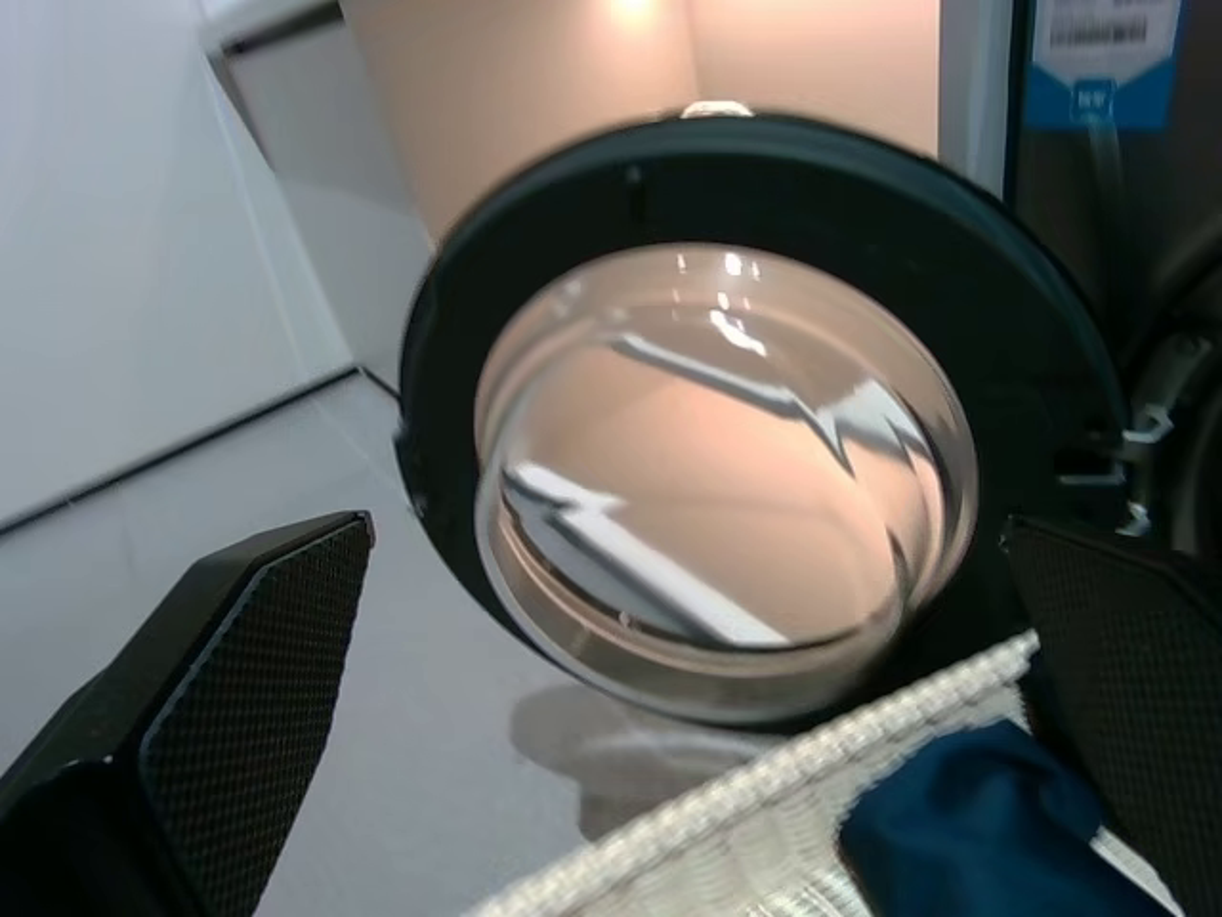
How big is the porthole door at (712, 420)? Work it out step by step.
Real span ≈ 41.5 cm
Endpoints: (438, 549), (1053, 260)
Span in pixels = √((1053 − 438)² + (549 − 260)²) = 680 px
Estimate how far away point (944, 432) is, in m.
0.378
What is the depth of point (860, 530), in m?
0.390
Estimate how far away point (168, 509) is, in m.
1.476
